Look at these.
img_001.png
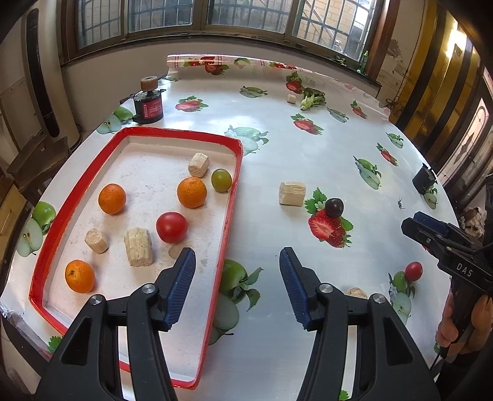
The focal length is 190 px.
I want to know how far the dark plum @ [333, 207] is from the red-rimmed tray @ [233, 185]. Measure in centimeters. about 13.4 cm
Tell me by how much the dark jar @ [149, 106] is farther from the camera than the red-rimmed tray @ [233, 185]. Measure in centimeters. about 7.4 cm
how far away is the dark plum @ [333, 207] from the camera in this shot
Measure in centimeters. about 22.6 cm
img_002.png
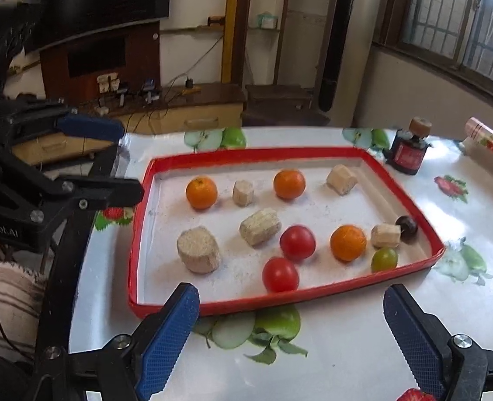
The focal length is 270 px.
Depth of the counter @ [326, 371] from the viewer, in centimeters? about 16.3 cm
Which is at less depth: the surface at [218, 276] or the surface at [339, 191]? the surface at [218, 276]
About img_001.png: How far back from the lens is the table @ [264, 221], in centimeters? about 22.3 cm
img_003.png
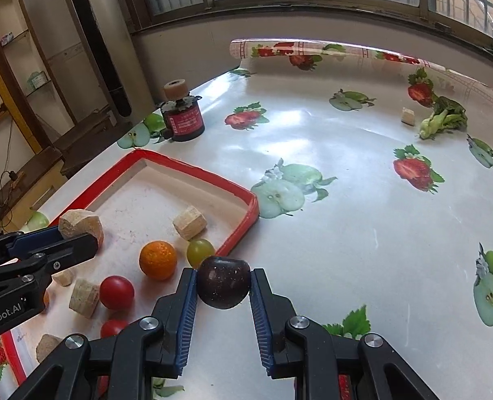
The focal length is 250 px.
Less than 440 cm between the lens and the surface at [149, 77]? yes
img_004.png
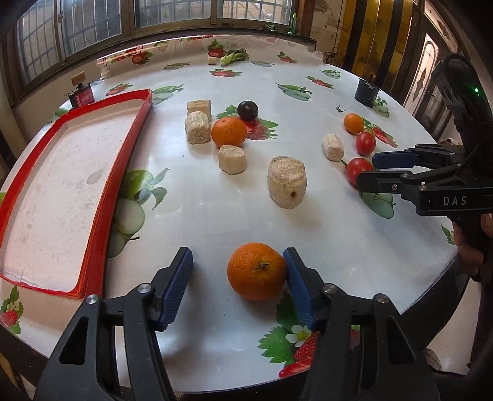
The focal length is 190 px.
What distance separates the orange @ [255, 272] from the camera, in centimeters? about 9.4 cm
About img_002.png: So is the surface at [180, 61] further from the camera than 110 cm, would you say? yes
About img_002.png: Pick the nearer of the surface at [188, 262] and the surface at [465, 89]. the surface at [188, 262]
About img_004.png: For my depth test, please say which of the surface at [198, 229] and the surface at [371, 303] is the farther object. the surface at [198, 229]
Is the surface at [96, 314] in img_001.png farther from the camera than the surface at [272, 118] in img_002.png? no
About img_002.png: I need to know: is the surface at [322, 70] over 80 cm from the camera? yes
